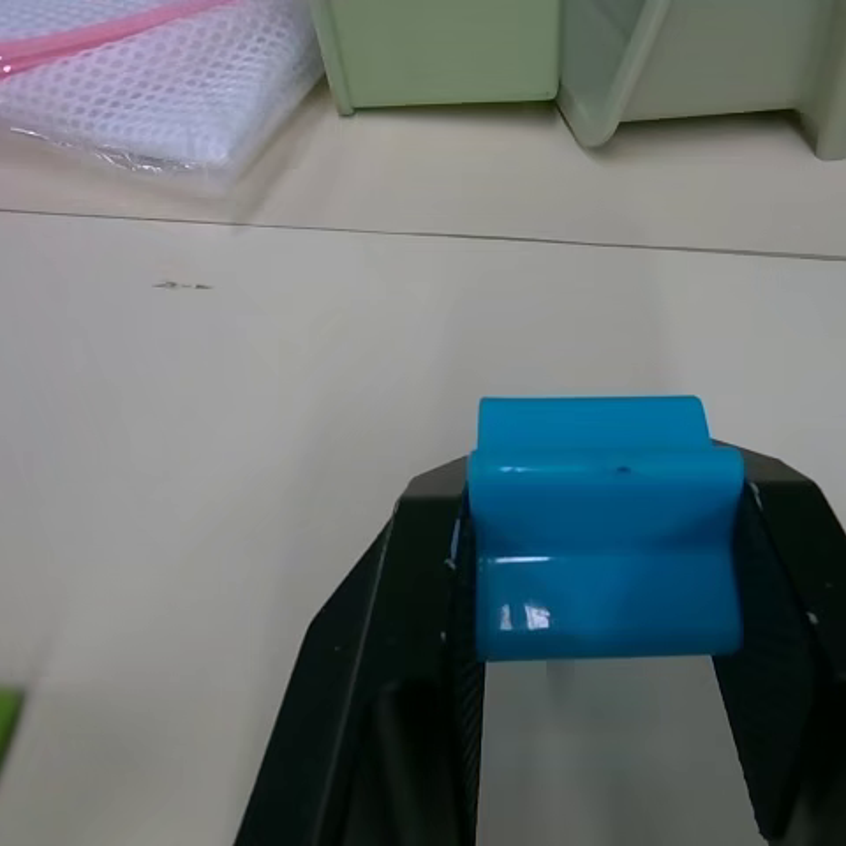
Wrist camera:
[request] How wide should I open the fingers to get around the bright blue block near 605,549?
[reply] Roughly 1.1 inches
